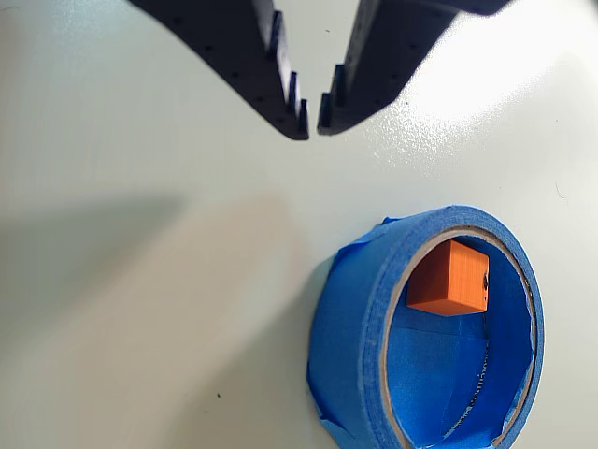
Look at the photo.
1. Length of the straight line joining the point at (x=576, y=21) and the point at (x=197, y=80), in centimeters?
About 13.2 cm.
2. How far is it from the point at (x=80, y=266) over to the point at (x=184, y=238), in centimeters?
I'd say 2.0 cm.
3. Which is nearer to the camera, would you say: the point at (x=576, y=21) or the point at (x=80, y=266)?
Pretty sure it's the point at (x=80, y=266).
4. Could you estimate how far the point at (x=115, y=286) is from the camera, in centimeters?
The depth is 13.6 cm.
